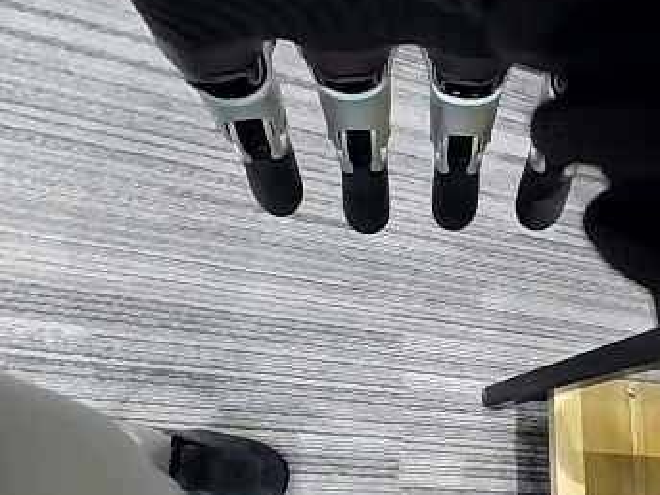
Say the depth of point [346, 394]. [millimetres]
616 millimetres.
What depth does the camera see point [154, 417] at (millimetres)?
564 millimetres.
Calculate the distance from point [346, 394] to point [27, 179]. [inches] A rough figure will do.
14 inches.
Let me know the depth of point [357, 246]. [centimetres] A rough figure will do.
69 centimetres.
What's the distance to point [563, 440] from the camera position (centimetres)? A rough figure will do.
55 centimetres.
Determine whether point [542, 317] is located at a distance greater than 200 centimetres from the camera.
No.
